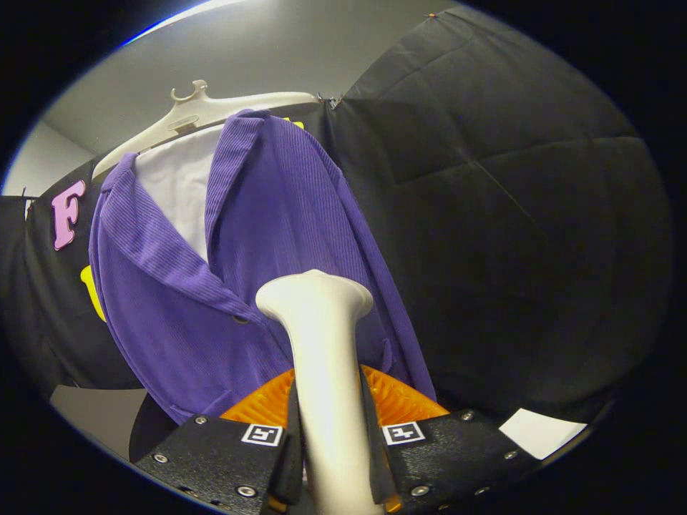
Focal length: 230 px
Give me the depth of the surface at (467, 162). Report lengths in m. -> It's 0.518 meters away.
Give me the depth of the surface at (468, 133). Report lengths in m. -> It's 0.478 meters away.
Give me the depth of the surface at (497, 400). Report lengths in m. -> It's 0.496 meters away.
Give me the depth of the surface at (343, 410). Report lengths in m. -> It's 0.083 meters away.
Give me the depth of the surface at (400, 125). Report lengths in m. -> It's 0.685 meters away.
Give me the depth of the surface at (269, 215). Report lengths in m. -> It's 0.246 meters away.
